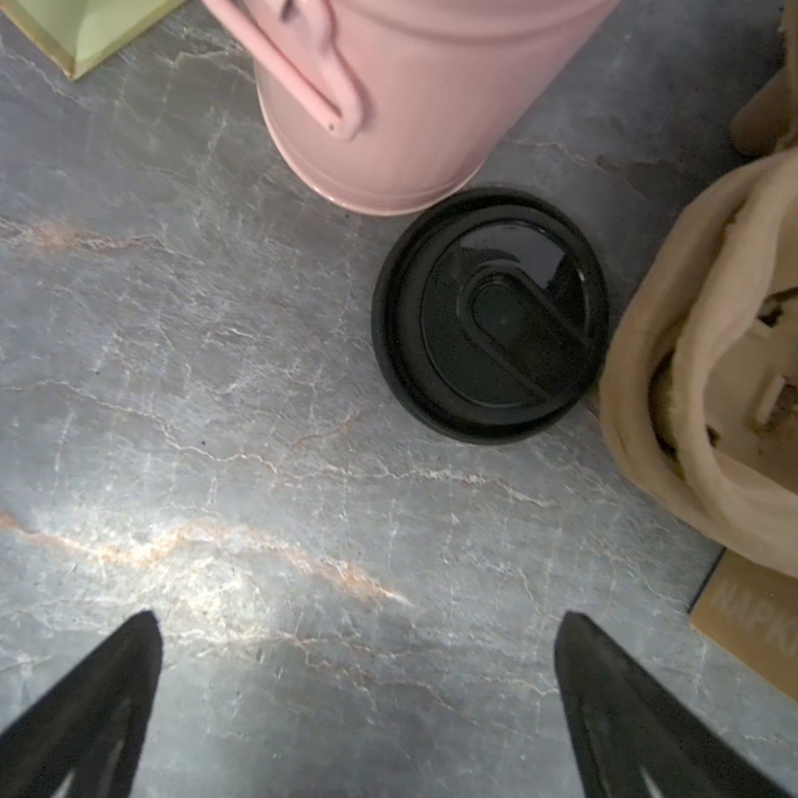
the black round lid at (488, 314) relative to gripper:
49 mm to the right, 36 mm up, 92 mm forward
